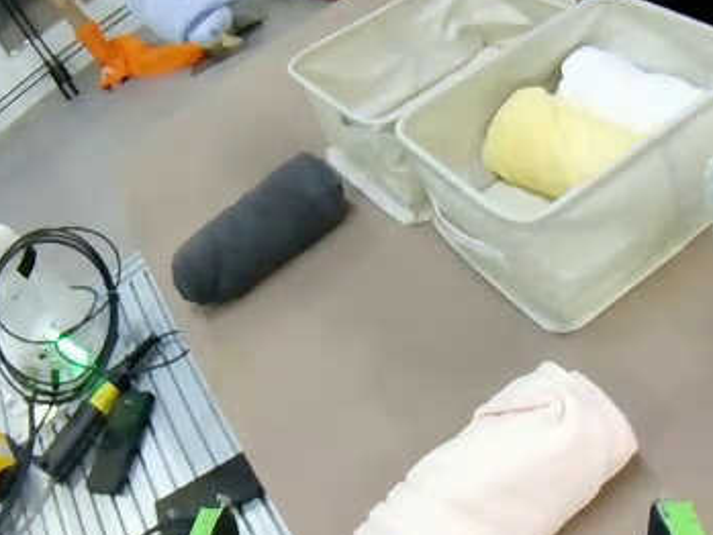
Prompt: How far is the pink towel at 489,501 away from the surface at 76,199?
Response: 296.2 cm or so.

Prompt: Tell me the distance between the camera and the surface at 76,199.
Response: It's 307.7 cm away.

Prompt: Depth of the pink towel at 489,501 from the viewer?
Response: 45.8 cm from the camera.

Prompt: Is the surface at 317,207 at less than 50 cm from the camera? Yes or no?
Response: no

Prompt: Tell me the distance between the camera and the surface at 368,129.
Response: Roughly 72.1 cm.

